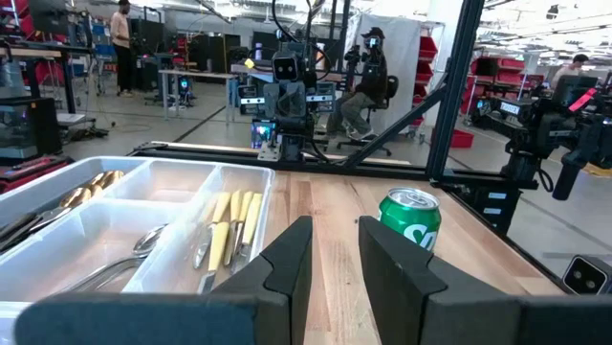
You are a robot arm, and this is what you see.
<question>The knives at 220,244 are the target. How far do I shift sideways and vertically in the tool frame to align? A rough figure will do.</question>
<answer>left 12 cm, down 16 cm</answer>
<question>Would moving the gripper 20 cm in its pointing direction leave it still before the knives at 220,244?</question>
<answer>yes</answer>
